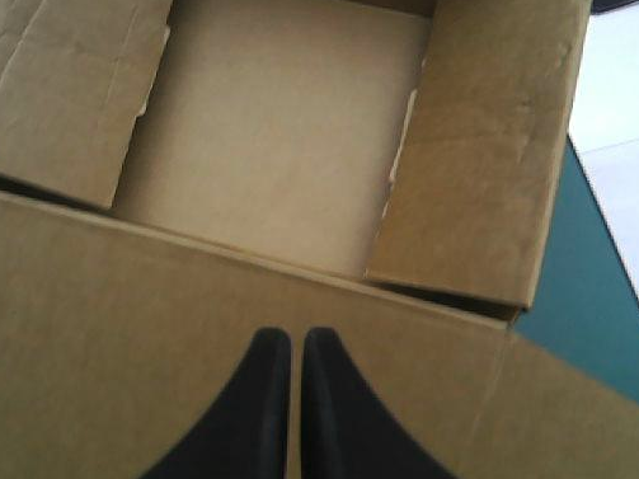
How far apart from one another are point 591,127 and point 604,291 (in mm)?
100

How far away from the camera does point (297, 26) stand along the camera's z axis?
1.137ft

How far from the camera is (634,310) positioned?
0.373 metres

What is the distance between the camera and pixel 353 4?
0.347m

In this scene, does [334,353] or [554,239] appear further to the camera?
[554,239]

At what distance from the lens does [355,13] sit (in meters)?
0.347

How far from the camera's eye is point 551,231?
38.0cm

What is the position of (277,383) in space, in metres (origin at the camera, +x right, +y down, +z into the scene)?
(-0.006, 0.022, 0.097)

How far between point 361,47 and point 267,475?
0.302m

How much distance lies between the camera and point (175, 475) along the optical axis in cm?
7.2

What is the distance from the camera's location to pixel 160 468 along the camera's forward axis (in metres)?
0.074

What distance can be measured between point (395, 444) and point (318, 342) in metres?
0.031

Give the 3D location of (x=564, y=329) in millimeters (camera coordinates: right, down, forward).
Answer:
(140, 51, 372)

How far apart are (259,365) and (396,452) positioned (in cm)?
2.9

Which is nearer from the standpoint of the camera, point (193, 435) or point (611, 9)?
point (193, 435)

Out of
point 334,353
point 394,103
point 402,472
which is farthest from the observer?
point 394,103

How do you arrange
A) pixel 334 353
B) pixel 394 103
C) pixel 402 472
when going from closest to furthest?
pixel 402 472 → pixel 334 353 → pixel 394 103

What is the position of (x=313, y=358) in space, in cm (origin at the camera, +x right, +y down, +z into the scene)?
(-0.1, 2.0, 10.5)

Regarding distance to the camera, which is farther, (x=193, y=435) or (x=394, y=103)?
(x=394, y=103)

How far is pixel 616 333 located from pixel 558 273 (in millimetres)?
45

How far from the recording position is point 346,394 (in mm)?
94

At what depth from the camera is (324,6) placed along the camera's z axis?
348 mm

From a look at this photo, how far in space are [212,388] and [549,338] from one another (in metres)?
0.224
